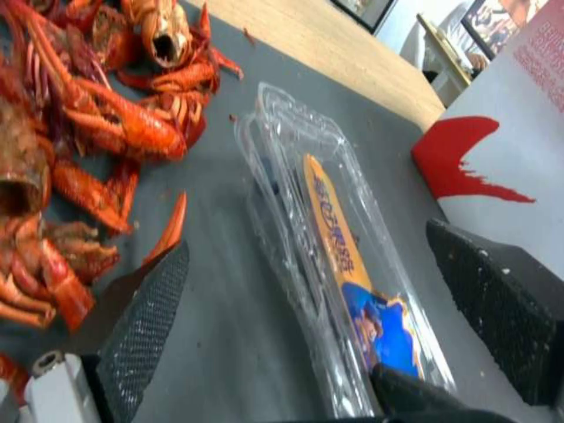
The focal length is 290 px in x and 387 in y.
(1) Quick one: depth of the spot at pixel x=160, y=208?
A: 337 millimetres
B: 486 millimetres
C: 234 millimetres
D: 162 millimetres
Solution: D
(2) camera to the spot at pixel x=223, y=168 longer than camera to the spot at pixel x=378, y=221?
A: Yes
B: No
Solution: B
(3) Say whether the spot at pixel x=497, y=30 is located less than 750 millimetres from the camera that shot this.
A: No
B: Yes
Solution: A
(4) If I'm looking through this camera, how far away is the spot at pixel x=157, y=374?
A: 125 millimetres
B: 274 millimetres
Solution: A
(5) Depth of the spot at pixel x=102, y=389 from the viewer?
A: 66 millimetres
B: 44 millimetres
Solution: A
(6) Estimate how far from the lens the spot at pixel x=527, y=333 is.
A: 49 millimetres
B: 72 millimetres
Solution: B
